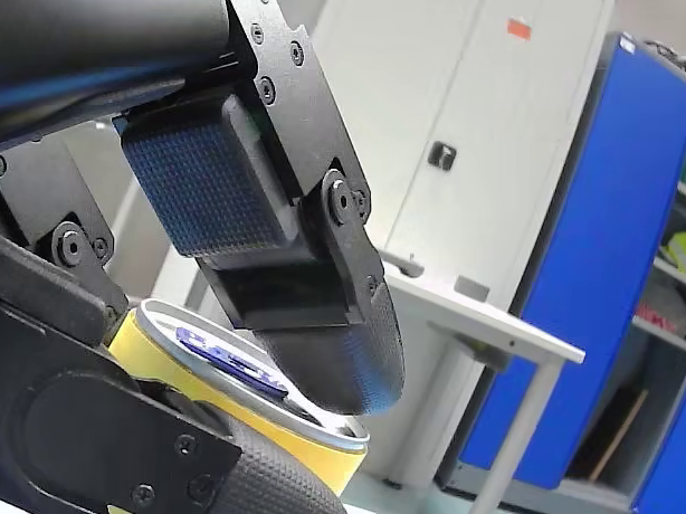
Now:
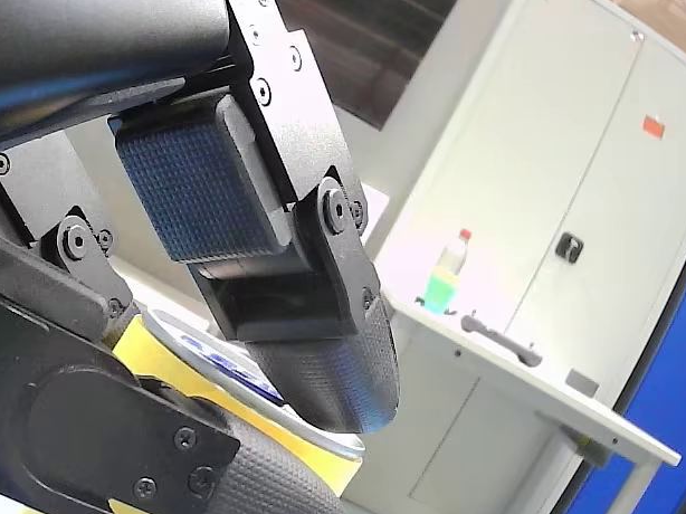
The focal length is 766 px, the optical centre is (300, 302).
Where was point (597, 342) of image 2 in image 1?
[482, 247]
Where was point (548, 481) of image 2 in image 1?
[451, 390]
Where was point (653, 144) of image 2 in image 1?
[520, 47]
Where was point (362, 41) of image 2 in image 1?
out of view
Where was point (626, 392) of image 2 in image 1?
[520, 294]
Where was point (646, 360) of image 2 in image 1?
[536, 259]
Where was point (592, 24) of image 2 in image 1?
out of view
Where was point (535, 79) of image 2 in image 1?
out of view
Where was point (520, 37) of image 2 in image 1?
out of view
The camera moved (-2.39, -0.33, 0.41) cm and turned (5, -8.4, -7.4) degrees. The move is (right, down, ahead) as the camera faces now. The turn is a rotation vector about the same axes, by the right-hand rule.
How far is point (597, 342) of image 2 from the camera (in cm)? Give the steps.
Same point in image 1: (482, 247)
Lens distortion: too large to triangulate
Depth by eye ≈ 236.7 cm
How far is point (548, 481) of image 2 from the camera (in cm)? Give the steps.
Same point in image 1: (451, 390)
Lens distortion: too large to triangulate
Depth by eye ≈ 237.1 cm
